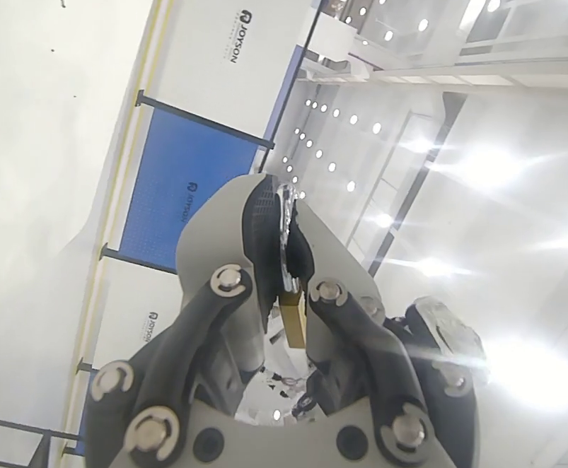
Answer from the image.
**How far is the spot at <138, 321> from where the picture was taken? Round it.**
13 ft.

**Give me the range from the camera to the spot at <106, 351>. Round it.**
13 ft.

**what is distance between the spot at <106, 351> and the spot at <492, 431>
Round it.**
15 ft.

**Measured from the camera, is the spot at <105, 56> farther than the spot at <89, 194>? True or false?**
False.

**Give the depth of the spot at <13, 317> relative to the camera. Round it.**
7 ft.

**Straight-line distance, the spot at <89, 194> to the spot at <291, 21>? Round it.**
9 ft.

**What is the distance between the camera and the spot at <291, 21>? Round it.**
9 ft.

